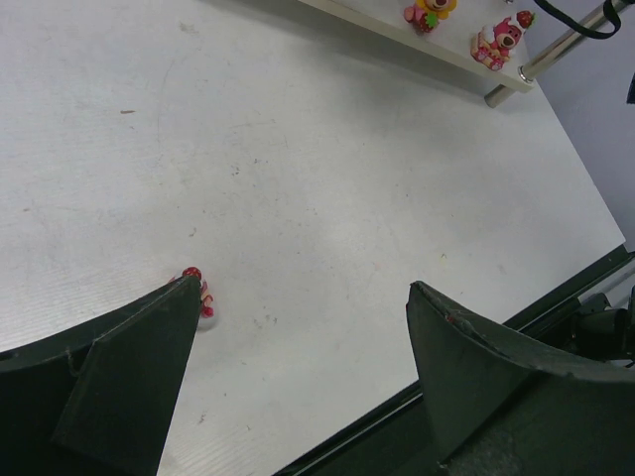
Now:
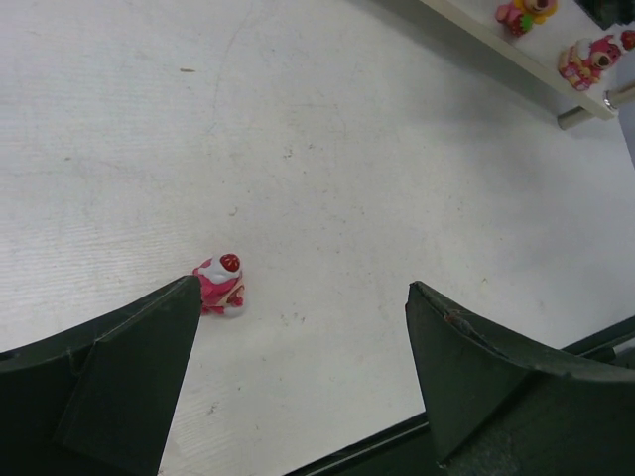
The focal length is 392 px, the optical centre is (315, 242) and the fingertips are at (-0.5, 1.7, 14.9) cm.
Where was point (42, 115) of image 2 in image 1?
out of view
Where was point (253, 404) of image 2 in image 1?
[241, 406]
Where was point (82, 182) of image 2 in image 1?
[43, 229]
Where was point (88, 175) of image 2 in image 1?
[48, 221]
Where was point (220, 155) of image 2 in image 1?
[171, 183]
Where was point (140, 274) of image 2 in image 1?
[112, 303]
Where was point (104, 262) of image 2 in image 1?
[76, 298]
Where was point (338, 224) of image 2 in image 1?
[294, 227]
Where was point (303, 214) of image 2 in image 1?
[258, 224]
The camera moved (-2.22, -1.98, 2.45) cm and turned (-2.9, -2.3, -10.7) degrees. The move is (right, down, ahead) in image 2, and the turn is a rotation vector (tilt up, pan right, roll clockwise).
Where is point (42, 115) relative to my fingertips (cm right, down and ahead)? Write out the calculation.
In image 1: out of view, so can't triangulate
Depth ≈ 28.0 cm
Right of the camera ≈ -19.9 cm
Down from the camera ≈ -9.2 cm
From the fingertips = (right, down, depth) − fingertips = (-19.9, -9.2, 28.0) − (-0.5, 1.7, 14.9) = (-19.4, -10.9, 13.1) cm
Would the fingertips close on that exact spot? no
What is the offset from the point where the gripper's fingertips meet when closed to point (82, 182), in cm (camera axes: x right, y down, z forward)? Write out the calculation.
In image 1: (43, 229)
Lens distortion: small
With the camera's turn undone = (43, 229) rotated by (2.9, 2.3, 10.7) degrees = (73, 162)
Disparity in y = 162 − 182 = -20 px
Pixels from centre = 162 − 242 = -80 px
Depth = (focal length × move down − pixels from centre × move ahead) / disparity = (392 × (-1.98) − (-80) × 2.45) / (-20) = (-776.16 − (-196)) / (-20) = -580.16 / (-20) = 29.0 cm
Right of the camera ≈ -17.4 cm
Down from the camera ≈ -4.5 cm
From the fingertips = (right, down, depth) − fingertips = (-17.4, -4.5, 29.0) − (-0.5, 1.7, 14.9) = (-16.9, -6.2, 14.1) cm
Would the fingertips close on that exact spot? no
